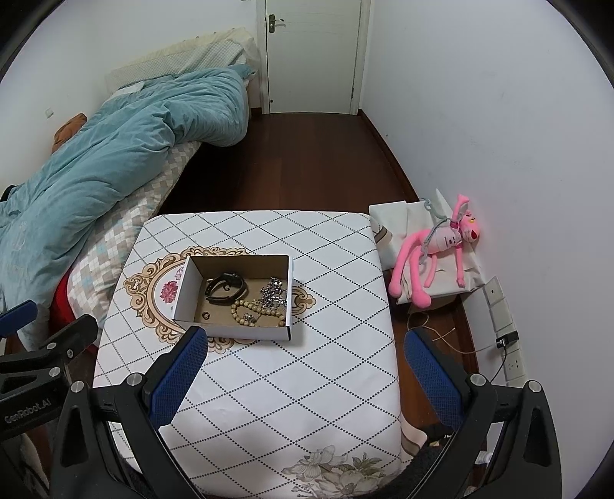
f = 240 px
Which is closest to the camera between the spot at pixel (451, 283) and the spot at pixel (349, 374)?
spot at pixel (349, 374)
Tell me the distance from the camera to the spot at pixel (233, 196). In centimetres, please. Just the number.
122.2
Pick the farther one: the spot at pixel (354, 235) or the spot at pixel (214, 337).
spot at pixel (354, 235)
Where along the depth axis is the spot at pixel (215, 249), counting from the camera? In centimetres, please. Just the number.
46.5
